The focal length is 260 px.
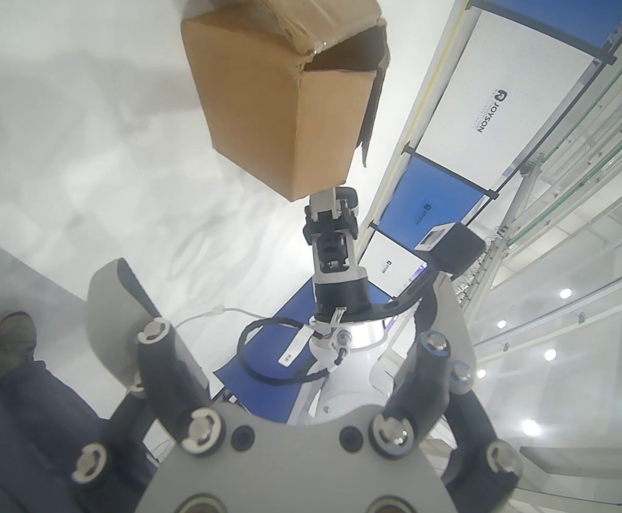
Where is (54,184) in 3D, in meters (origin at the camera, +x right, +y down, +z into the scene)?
(-0.134, -0.038, 0.121)

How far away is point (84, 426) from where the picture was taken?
64.2 centimetres

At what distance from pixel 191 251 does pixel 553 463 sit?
7.113 m

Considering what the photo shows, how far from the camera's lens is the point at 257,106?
0.133 m

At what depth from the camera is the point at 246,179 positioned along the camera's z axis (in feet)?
0.808

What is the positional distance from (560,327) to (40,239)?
591.1 cm

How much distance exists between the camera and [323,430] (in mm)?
59

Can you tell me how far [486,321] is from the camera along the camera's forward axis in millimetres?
5676

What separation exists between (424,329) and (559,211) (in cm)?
612.7

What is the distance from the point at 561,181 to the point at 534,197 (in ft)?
1.854

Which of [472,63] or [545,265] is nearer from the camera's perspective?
[472,63]

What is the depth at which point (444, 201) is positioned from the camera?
335.4 centimetres

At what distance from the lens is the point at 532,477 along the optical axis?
4.614 m

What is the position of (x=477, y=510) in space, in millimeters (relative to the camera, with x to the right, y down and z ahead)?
(42, 63, 58)

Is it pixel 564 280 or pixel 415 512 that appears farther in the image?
pixel 564 280

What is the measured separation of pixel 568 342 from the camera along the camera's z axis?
407.8 cm

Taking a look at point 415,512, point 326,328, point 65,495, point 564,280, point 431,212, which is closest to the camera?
point 415,512
